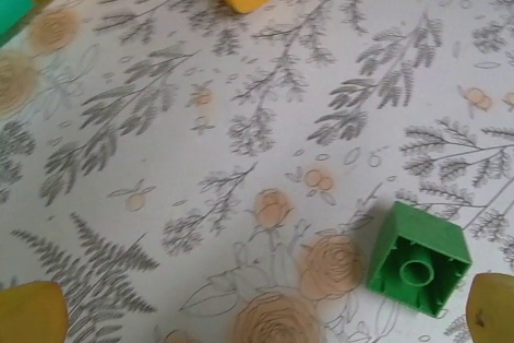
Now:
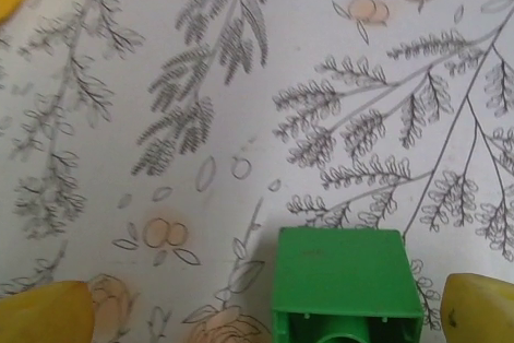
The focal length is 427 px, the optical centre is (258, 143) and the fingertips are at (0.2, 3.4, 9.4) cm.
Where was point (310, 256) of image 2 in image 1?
[413, 219]
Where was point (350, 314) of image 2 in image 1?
[435, 250]
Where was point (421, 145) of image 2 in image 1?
[484, 189]
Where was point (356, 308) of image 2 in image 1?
[438, 248]
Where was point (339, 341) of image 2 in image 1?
[416, 266]
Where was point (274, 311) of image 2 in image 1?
[394, 235]
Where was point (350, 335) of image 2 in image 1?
[426, 264]
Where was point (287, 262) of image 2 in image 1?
[401, 216]
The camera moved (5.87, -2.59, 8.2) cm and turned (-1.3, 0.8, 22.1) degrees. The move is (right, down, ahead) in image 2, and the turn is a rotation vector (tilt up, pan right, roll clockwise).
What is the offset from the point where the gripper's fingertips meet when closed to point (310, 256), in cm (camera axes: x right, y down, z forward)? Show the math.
Match in image 1: (413, 219)
Lens distortion: small
Corrected for the turn = (413, 219) rotated by (1.3, -0.8, -22.1) degrees = (421, 147)
Disparity in x = 421 - 310 = 111 px
Pixels from centre = 421 - 258 = 163 px
Depth = (focal length · move right - pixels from centre · move ahead) / disparity = (427 · 5.87 - 163 · 8.2) / 111 = (2506.49 - 1336.6) / 111 = 1169.89 / 111 = 10.5 cm
Right of the camera = (x - centre x) · depth / focal length = (310 - 258) · 10.5 / 427 = 1.3 cm
Down from the camera = (y - centre y) · depth / focal length = (256 - 143) · 10.5 / 427 = 2.8 cm
Offset = (right, down, depth) - fingertips = (1.3, 2.8, 10.5) - (0.2, 3.4, 9.4) = (1.1, -0.6, 1.1) cm
If I closed now, would that point be between the fingertips? maybe
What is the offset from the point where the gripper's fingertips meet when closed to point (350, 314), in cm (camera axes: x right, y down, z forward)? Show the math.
Match in image 1: (435, 250)
Lens distortion: small
Corrected for the turn = (435, 250) rotated by (1.3, -0.8, -22.1) degrees = (453, 167)
Disparity in y = 167 - 314 = -147 px
Pixels from centre = 167 - 143 = 24 px
Depth = (focal length · move down - pixels from centre · move ahead) / disparity = (427 · (-2.59) - 24 · 8.2) / (-147) = (-1105.93 - 196.8) / (-147) = -1302.73 / (-147) = 8.9 cm
Right of the camera = (x - centre x) · depth / focal length = (350 - 258) · 8.9 / 427 = 1.9 cm
Down from the camera = (y - centre y) · depth / focal length = (314 - 143) · 8.9 / 427 = 3.6 cm
Offset = (right, down, depth) - fingertips = (1.9, 3.6, 8.9) - (0.2, 3.4, 9.4) = (1.7, 0.2, -0.5) cm
If I closed now, would that point be between the fingertips? yes
